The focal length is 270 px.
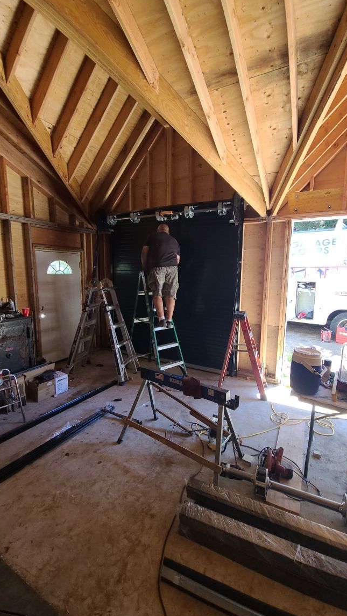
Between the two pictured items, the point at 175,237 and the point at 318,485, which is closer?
the point at 318,485

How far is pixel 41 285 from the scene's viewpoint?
443cm

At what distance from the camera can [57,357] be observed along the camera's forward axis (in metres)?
4.82

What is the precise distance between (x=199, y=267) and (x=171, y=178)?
154 centimetres

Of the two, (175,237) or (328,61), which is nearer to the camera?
(328,61)

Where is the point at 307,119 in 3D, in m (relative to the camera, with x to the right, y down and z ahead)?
(1.07, -1.50, 2.10)

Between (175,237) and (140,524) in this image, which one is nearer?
(140,524)

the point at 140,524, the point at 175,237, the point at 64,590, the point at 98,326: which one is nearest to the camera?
the point at 64,590

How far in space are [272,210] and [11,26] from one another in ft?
11.4

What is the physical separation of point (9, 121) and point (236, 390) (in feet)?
15.7

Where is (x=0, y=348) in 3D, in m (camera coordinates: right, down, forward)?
(-2.21, 0.52, 3.39)

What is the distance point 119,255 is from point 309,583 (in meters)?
4.95

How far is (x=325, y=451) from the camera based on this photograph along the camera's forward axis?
2.58m

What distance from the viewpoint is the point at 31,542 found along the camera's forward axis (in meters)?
1.71

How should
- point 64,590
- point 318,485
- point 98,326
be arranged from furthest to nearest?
1. point 98,326
2. point 318,485
3. point 64,590

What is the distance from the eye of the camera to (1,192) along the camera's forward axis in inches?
148

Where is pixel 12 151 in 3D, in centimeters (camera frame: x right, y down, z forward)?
(-228, -222, 374)

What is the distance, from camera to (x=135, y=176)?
188 inches

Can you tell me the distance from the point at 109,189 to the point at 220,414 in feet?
13.7

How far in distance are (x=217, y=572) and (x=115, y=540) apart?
25.9 inches

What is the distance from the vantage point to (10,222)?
3857 millimetres

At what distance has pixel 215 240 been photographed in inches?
169

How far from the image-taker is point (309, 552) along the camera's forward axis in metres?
1.46
